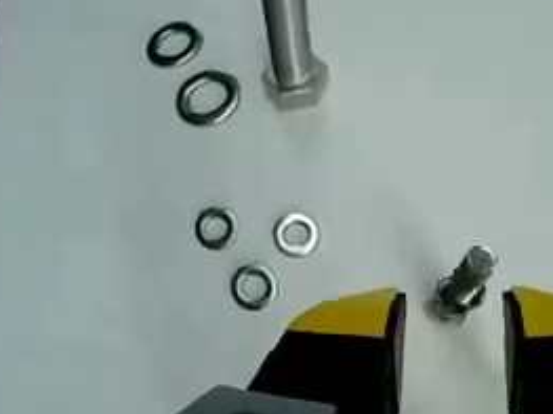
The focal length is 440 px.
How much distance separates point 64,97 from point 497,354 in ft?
0.86

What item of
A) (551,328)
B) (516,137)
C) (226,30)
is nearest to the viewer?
(551,328)

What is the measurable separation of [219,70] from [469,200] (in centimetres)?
14.8

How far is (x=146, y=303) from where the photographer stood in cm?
18.9

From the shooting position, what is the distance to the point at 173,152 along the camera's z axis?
0.22 meters

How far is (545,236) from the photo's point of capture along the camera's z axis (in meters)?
0.17

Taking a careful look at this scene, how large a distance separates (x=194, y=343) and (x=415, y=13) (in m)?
0.22

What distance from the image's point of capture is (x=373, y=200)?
0.628 feet

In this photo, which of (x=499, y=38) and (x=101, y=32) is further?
(x=101, y=32)

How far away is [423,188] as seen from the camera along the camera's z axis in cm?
18.9

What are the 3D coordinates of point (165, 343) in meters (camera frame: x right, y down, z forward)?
(-0.051, 0.059, 0.180)

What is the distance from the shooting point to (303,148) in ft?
0.68

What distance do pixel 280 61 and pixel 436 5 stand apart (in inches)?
4.56

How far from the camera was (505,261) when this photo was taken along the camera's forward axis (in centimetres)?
16.8

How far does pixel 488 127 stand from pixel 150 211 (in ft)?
0.56

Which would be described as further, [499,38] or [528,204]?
[499,38]

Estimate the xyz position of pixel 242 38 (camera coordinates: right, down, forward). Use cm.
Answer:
(-2.3, -9.4, 24.6)

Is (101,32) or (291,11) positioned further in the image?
(101,32)

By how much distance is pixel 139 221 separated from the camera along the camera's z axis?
20.6 centimetres

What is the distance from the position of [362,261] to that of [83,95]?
0.19 meters

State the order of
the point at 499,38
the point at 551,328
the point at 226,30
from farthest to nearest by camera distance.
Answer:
1. the point at 226,30
2. the point at 499,38
3. the point at 551,328

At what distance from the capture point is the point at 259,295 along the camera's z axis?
18.3 centimetres

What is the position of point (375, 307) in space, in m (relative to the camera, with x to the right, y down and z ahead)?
(0.021, 0.024, 0.099)
